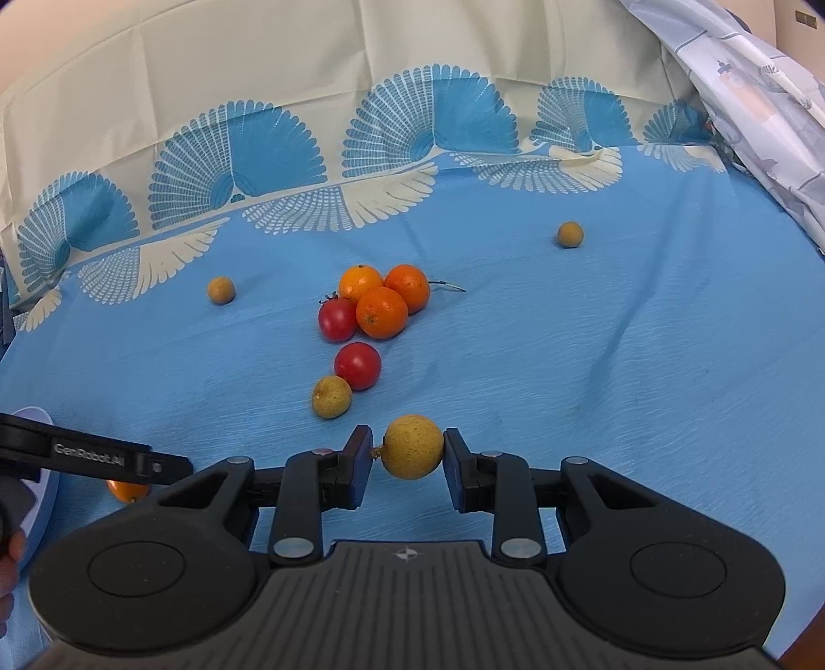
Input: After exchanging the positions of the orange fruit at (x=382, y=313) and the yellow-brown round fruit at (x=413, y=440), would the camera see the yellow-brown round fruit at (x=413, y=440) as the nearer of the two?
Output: no
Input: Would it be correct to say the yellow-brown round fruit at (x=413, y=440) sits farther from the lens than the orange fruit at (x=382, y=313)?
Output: no
